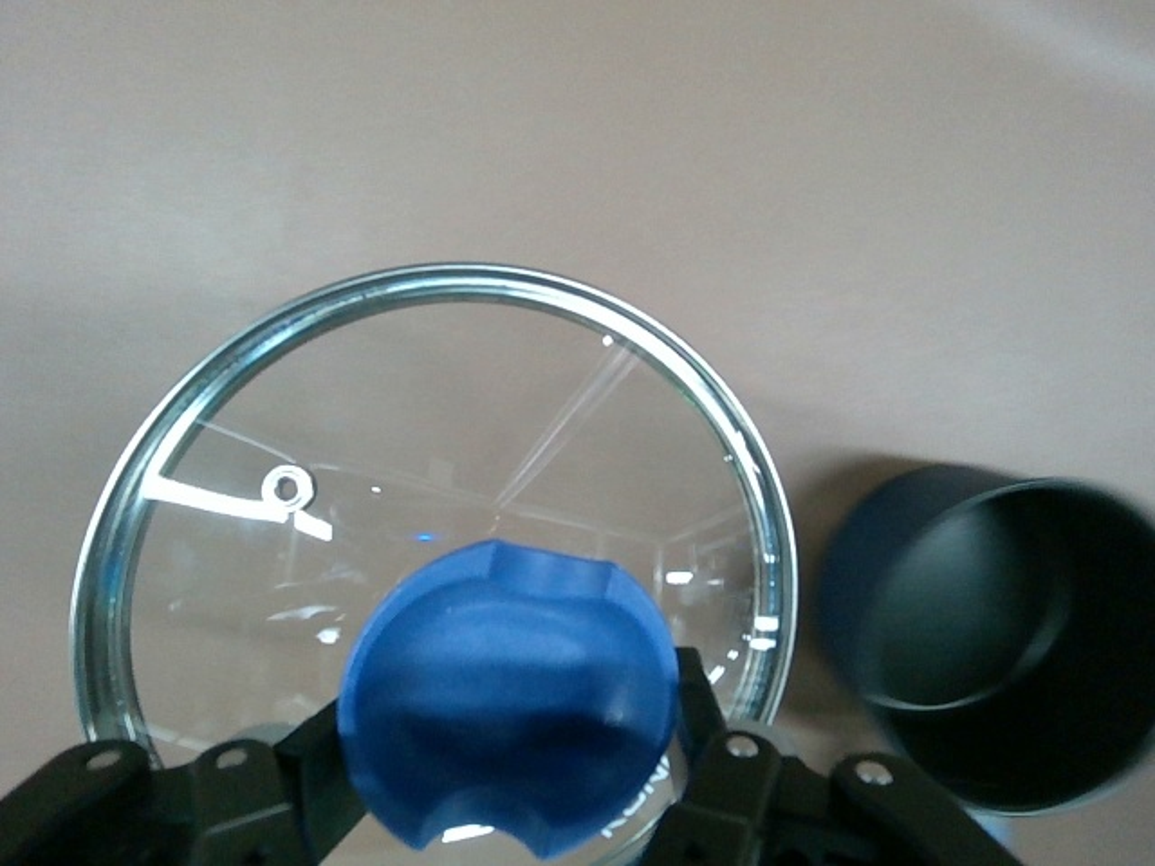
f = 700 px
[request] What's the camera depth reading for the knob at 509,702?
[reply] 5.0in
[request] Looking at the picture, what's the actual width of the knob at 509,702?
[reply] 2.4in
